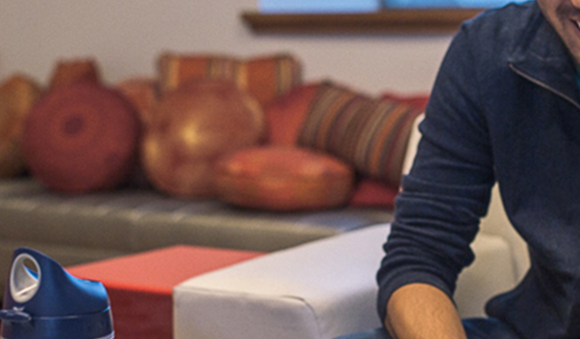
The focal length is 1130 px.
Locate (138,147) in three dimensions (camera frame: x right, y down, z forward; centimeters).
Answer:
(-49, -7, 372)

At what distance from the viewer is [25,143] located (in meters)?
3.71

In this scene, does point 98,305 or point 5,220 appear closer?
point 98,305

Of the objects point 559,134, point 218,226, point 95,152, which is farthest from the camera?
point 95,152

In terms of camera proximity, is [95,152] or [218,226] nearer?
[218,226]

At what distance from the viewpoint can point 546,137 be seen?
140 centimetres

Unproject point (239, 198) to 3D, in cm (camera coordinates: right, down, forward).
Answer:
(-14, 8, 313)

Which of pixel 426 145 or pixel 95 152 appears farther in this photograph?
pixel 95 152

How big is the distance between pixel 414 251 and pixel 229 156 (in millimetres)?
1857

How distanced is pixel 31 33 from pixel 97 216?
142 cm

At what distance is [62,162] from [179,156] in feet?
1.35

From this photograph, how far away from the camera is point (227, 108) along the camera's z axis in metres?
3.45

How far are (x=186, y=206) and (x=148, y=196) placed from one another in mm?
266

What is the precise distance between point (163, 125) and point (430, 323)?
2.29 meters

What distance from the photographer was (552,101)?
141 cm

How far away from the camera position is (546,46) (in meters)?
1.40

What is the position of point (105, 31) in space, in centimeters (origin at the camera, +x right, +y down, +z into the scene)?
(-68, -51, 426)

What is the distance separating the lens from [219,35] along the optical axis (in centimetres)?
394

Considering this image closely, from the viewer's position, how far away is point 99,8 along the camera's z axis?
426 cm

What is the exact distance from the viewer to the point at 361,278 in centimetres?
162

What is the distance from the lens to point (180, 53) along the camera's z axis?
4005 mm

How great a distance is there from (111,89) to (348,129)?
98 centimetres

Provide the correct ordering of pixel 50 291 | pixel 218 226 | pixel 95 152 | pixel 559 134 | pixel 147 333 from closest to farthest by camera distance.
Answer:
pixel 50 291 → pixel 559 134 → pixel 147 333 → pixel 218 226 → pixel 95 152
